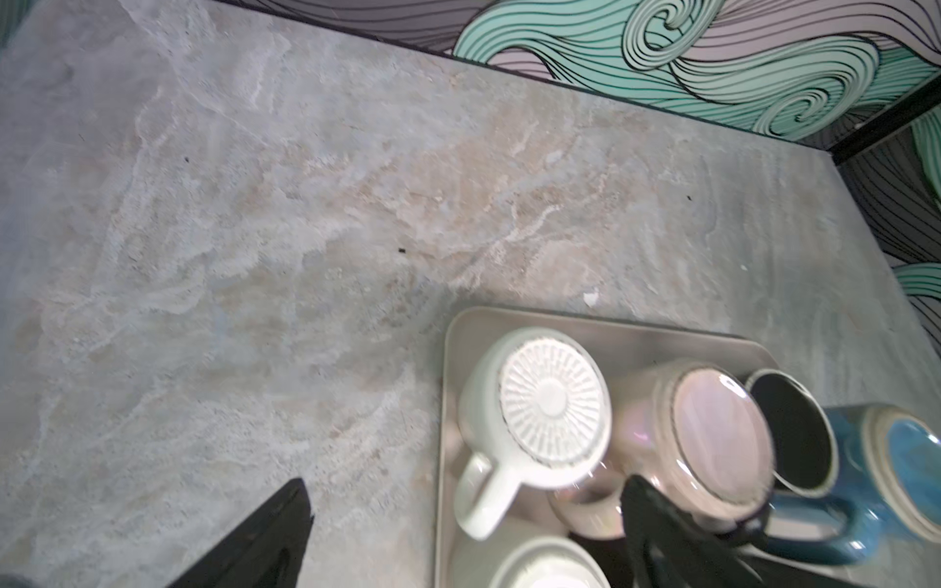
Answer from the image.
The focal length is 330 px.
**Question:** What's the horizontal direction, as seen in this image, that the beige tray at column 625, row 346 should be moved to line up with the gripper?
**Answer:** Left.

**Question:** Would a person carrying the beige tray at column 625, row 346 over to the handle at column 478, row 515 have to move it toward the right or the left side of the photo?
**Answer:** Left.

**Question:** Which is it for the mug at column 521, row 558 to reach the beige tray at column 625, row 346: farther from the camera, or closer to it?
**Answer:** Farther.

